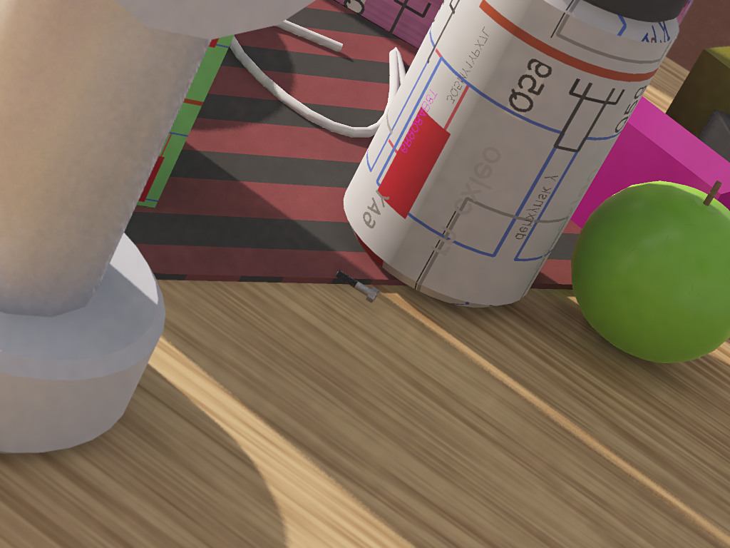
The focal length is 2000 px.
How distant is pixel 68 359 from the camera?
0.56 m

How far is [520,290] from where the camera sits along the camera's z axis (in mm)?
755

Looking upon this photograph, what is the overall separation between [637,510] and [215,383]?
157 millimetres

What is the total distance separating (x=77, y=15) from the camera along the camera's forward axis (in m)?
0.51

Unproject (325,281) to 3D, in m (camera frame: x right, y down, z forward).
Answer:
(-0.014, 0.003, 0.724)

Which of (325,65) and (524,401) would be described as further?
(325,65)

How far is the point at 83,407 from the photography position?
1.859 ft

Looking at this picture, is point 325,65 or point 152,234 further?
point 325,65

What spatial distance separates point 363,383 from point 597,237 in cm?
12.9

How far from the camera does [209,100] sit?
798 millimetres

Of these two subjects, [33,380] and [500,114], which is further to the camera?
[500,114]

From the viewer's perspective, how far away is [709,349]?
76.6 centimetres

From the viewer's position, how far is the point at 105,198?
1.801ft

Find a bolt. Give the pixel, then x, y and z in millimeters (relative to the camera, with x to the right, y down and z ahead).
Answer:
[358,286], at (-2, 4, 722)

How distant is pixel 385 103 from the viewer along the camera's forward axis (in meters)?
0.87

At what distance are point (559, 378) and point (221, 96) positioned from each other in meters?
0.18

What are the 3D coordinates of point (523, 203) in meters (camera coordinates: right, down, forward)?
(0.057, -0.025, 0.720)

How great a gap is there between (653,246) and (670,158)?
0.290 ft
